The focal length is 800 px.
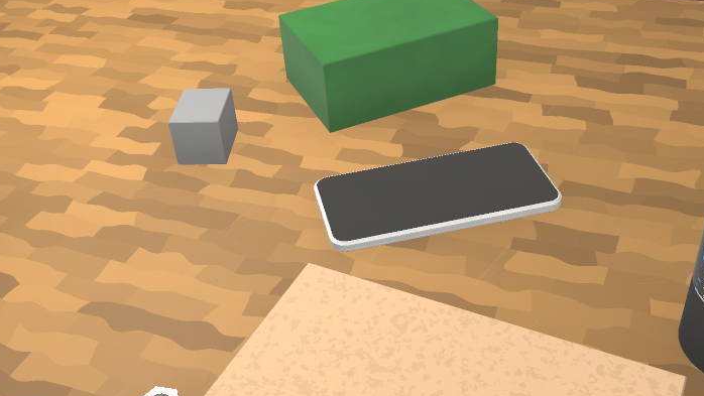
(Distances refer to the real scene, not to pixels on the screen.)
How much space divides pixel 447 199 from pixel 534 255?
6.7 centimetres

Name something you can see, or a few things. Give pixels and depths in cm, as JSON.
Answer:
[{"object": "box", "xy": [388, 51], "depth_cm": 57.3}, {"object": "block", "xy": [204, 126], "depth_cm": 55.0}, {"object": "phone", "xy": [434, 195], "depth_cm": 51.0}]

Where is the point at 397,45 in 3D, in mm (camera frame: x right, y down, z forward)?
(33, -109, 573)

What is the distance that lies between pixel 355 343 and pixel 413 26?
28.1 cm

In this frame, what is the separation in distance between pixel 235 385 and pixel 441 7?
35.3 centimetres

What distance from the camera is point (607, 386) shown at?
36.9cm

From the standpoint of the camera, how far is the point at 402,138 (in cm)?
57.9

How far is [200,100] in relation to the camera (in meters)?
0.571

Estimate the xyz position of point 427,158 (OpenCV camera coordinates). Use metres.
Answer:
(0.051, -0.027, 0.543)

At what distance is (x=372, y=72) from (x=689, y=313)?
0.277 meters

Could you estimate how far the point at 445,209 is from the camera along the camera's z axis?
1.637ft

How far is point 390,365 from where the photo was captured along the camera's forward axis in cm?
38.7

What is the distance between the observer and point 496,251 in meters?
0.477

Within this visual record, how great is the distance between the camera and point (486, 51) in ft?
1.996

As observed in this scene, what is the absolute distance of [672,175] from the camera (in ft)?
1.717
